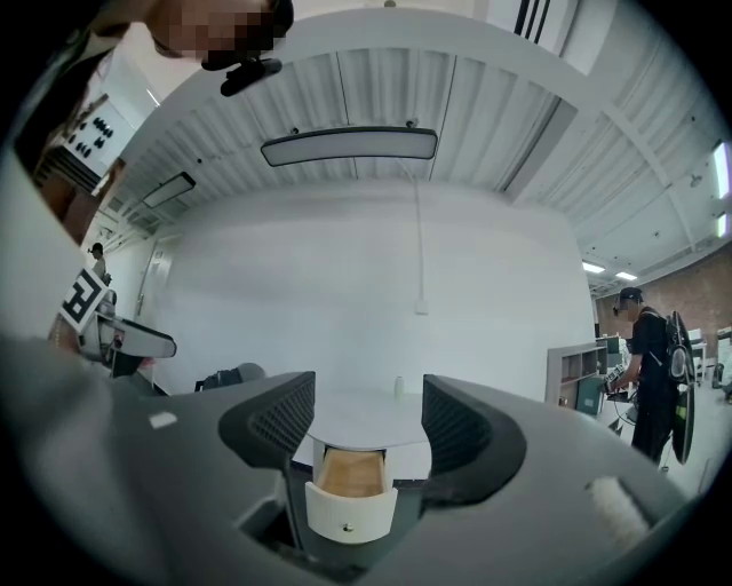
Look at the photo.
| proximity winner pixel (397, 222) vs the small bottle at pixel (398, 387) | The small bottle at pixel (398, 387). |
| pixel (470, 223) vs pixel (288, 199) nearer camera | Pixel (470, 223). |
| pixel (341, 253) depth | 4.1 feet. |
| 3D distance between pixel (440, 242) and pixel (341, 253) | 2.5 feet. |
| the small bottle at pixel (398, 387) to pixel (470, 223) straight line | 4.3 feet. |
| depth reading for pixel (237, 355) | 3.6 feet. |
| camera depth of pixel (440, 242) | 4.0 feet. |
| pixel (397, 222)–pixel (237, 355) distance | 5.3 feet. |
